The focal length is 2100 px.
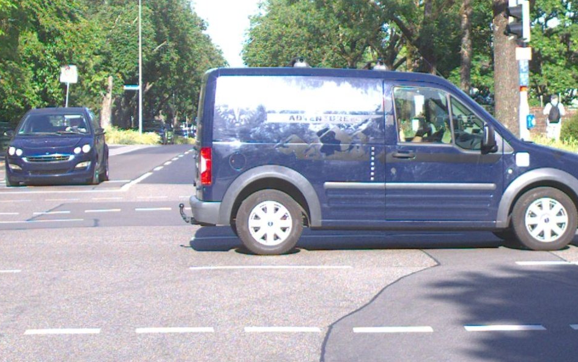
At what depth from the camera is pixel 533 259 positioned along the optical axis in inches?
766

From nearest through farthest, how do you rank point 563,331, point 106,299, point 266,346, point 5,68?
point 266,346 < point 563,331 < point 106,299 < point 5,68

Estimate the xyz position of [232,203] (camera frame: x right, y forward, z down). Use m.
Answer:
(-0.53, 19.95, 0.21)

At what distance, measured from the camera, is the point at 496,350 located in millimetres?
12494

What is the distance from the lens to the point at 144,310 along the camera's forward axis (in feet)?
48.2

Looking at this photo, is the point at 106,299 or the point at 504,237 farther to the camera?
the point at 504,237

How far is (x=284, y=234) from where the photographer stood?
20.0 meters

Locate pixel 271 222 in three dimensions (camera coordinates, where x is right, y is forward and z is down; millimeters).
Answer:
(-161, 19957, 385)

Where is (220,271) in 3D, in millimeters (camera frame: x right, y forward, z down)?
(-600, 18401, 787)

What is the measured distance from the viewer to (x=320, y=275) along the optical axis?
17934mm

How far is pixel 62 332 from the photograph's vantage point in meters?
13.5

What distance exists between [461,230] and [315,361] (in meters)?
8.49

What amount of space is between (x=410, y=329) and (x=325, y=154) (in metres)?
6.61

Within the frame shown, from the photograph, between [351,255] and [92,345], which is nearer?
[92,345]

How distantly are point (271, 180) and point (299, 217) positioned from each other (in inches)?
18.1

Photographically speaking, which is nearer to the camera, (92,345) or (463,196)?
(92,345)

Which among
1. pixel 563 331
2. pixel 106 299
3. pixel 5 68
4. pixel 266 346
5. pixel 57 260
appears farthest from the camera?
pixel 5 68

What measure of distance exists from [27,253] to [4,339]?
7322 millimetres

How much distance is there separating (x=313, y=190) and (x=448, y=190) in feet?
4.28

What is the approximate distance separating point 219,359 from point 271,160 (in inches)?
312

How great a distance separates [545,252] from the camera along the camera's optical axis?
20.1 meters

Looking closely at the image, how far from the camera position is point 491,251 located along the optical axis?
66.6 feet

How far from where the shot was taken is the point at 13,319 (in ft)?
47.1
